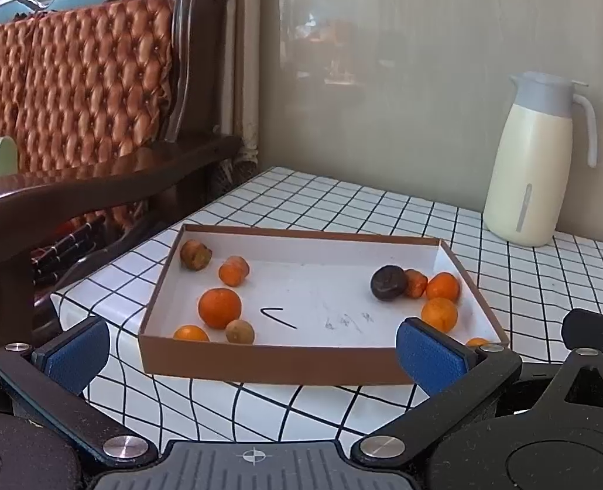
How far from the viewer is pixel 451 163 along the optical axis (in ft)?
2.560

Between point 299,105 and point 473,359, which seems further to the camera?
point 299,105

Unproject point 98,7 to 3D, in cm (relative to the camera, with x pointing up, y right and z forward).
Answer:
(49.9, -41.9, 75.2)

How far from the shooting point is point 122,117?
75.4 cm

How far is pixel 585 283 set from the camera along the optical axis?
552mm

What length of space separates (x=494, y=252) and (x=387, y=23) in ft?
1.468

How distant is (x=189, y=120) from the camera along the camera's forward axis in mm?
763

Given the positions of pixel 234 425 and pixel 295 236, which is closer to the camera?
pixel 234 425

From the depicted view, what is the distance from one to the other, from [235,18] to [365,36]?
26.0cm

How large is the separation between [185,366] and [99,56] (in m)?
0.708

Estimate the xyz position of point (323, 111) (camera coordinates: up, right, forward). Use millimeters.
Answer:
(264, 47, 843)

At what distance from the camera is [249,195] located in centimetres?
74.5

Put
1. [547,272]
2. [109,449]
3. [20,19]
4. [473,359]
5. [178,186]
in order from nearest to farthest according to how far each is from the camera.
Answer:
[109,449], [473,359], [547,272], [178,186], [20,19]

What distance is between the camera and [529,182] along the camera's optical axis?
0.603m

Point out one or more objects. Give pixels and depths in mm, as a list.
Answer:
- large orange [219,308]: 407 mm
- dark fruit [389,282]: 473 mm
- shallow cardboard box [284,366]: 352 mm

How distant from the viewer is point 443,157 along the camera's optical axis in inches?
30.81

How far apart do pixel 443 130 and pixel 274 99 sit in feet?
1.150

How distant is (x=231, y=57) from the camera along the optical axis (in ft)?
2.656
